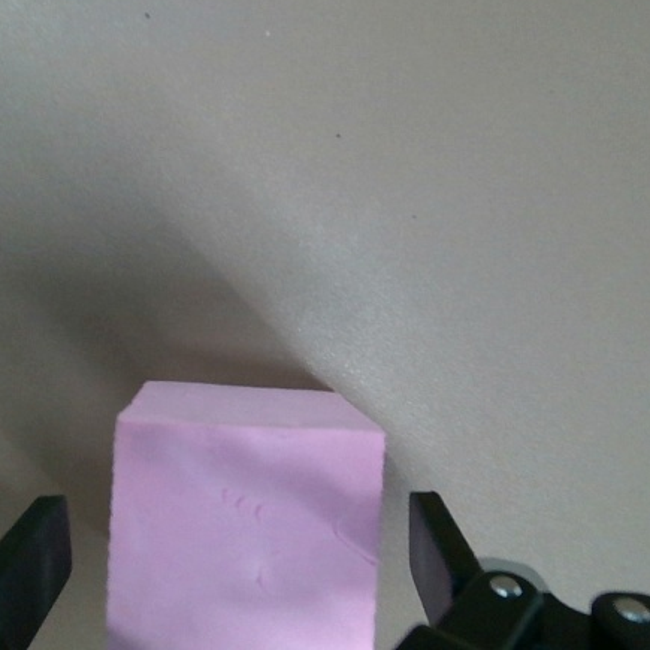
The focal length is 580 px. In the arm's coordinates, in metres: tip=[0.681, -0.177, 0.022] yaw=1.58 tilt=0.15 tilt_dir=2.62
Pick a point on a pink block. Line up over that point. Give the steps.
Pink block: at (247, 489)
Spot straight below the gripper: (240, 504)
Error right in the image ≈ 0.001 m
Error up in the image ≈ 0.016 m
Image right, in the arm's axes = (cos(yaw), sin(yaw)) = (cos(1.58), sin(1.58)) = (-0.009, 1.000)
Image up, in the arm's axes = (-sin(yaw), cos(yaw)) = (-1.000, -0.009)
Move = error right × image right + error up × image up = 0.001 × (-0.009, 1.000) + 0.016 × (-1.000, -0.009) = (-0.016, 0.001) m
Target = tip + move = (0.681, -0.177) + (-0.016, 0.001) = (0.665, -0.176) m
Distance to move = √((-0.016)² + 0.001²) = 0.016 m
Lined up to begin with (within 0.02 m)? 0.016 < 0.02, so yes
